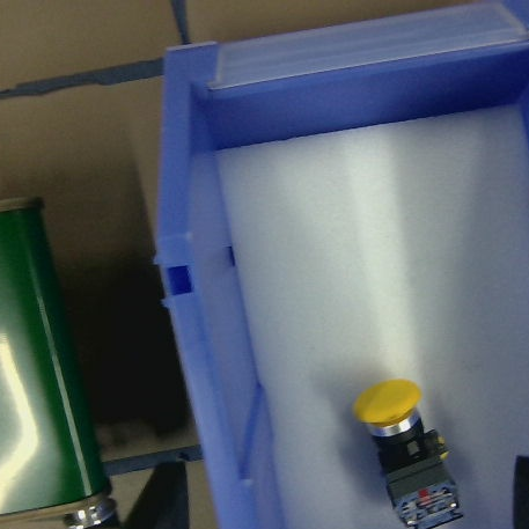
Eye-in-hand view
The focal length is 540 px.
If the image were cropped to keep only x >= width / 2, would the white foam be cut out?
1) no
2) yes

1)

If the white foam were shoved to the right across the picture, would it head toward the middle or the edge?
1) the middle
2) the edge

2)

